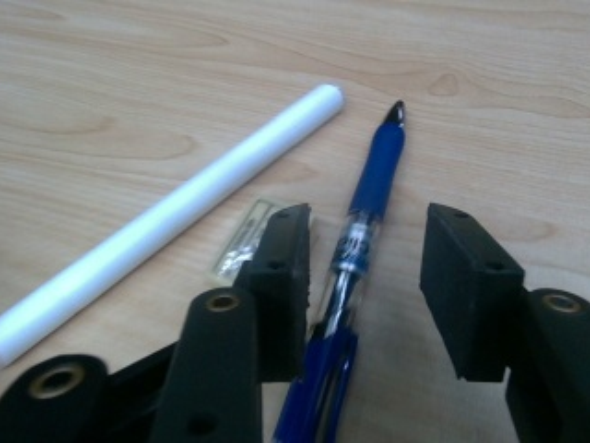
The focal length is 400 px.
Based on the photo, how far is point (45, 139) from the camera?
0.176 meters

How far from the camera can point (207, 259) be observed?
0.445 feet

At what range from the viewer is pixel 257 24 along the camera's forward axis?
0.651 ft

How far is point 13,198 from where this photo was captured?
162mm

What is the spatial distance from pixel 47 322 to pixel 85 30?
0.526ft

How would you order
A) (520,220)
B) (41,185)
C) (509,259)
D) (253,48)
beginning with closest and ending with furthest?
1. (509,259)
2. (520,220)
3. (41,185)
4. (253,48)

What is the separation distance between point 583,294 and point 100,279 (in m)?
0.146

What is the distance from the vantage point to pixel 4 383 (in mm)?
125

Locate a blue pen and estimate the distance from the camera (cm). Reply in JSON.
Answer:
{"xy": [365, 211], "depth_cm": 12.6}

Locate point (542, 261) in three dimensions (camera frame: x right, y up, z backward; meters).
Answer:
(0.077, -0.012, -0.119)

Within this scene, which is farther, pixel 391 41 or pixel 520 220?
pixel 391 41

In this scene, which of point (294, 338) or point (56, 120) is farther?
point (56, 120)

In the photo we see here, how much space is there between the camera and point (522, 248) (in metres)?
0.122

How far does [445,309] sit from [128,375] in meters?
0.062

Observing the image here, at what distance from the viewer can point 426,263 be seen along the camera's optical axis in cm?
10.0

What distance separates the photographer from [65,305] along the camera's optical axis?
4.94 inches

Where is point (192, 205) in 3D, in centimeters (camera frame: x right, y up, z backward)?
(-3.4, 0.5, -13.7)

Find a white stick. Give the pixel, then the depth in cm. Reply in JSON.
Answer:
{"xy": [166, 222], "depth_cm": 13.4}

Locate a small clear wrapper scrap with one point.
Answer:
[244,239]

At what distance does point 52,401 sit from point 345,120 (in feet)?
0.435
